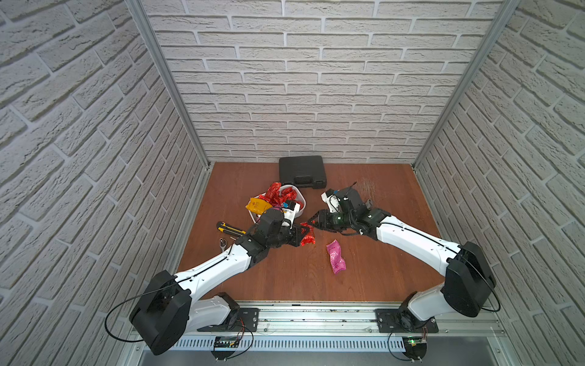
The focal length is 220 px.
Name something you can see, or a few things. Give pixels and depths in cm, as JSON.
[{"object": "black plastic tool case", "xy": [296, 171], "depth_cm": 117.7}]
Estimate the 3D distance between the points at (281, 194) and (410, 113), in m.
0.715
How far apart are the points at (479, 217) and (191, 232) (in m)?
1.168
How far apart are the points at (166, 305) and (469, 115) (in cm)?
118.0
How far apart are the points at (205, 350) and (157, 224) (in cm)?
47.2
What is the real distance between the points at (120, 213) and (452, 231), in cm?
126.7
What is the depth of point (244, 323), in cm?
74.3
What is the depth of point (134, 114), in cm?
72.4
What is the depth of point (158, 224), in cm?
85.7
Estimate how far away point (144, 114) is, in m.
0.770
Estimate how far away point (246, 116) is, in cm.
104.6
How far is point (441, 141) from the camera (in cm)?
107.1
